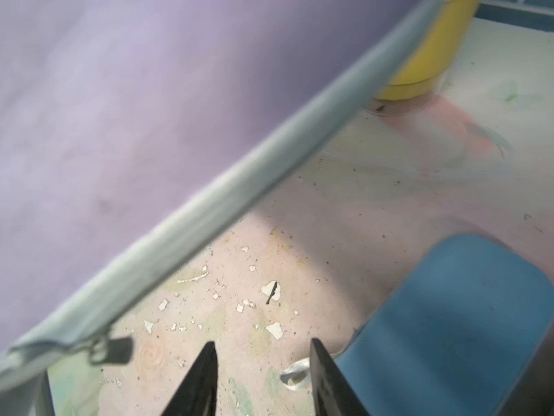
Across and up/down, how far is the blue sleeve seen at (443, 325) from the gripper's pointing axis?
12.9 cm right, 4.8 cm down

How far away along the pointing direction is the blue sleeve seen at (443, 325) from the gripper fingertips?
About 5.2 cm

